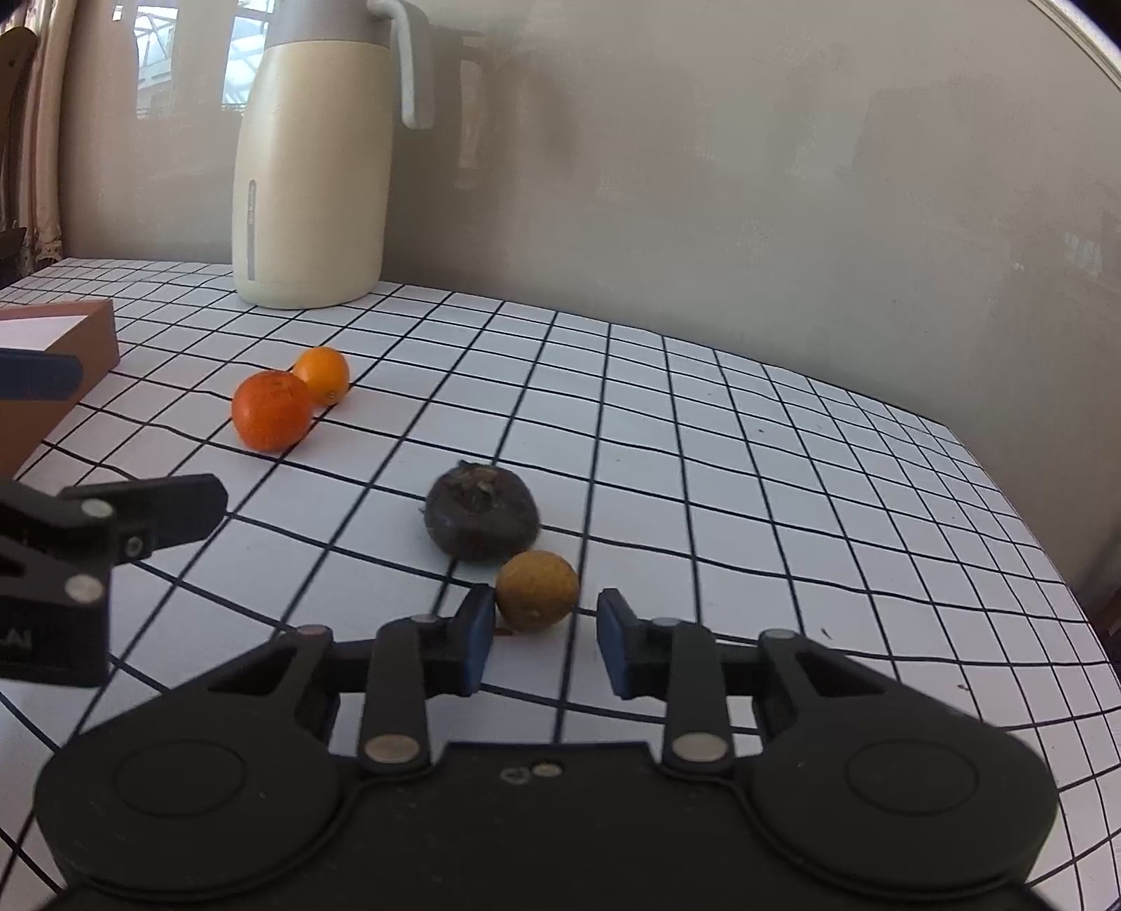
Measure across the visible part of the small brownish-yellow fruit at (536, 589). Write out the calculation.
Real size ≈ 2.2 cm
Opposite edges: (517, 555), (555, 623)
Size in the image = √((555 - 517)² + (623 - 555)²) = 78 px
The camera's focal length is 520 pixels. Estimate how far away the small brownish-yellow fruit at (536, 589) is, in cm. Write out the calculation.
Depth = focal length × real size / size in the image = 520 × 2.2 / 78 = 14.7 cm
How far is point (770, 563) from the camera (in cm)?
22.2
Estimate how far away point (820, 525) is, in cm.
25.4
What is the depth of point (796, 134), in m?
0.35
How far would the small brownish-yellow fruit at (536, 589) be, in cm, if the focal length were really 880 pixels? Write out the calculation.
Depth = focal length × real size / size in the image = 880 × 2.2 / 78 = 24.8 cm
